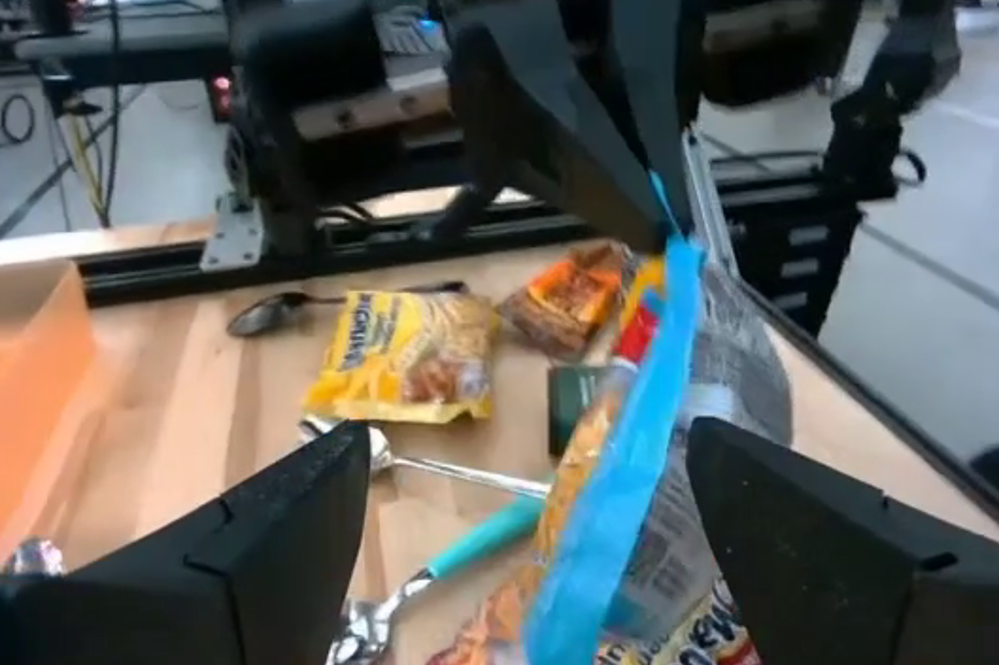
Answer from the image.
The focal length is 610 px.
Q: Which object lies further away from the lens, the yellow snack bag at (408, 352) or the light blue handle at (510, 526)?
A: The yellow snack bag.
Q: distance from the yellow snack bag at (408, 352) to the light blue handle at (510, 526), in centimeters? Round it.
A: Roughly 14 cm in a straight line.
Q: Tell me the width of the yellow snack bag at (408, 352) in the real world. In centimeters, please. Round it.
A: Probably around 11 cm.
